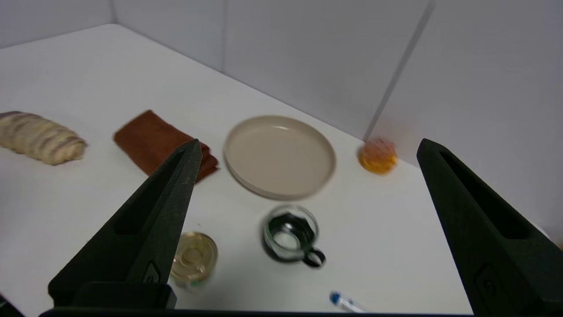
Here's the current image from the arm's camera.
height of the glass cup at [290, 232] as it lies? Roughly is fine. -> 46 millimeters
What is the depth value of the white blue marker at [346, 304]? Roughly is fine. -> 374 millimeters
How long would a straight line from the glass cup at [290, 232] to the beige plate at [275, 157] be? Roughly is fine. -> 169 millimeters
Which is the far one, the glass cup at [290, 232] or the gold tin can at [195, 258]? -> The glass cup
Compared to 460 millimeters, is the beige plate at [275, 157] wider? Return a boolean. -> False
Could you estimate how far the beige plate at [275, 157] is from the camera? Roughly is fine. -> 557 millimeters
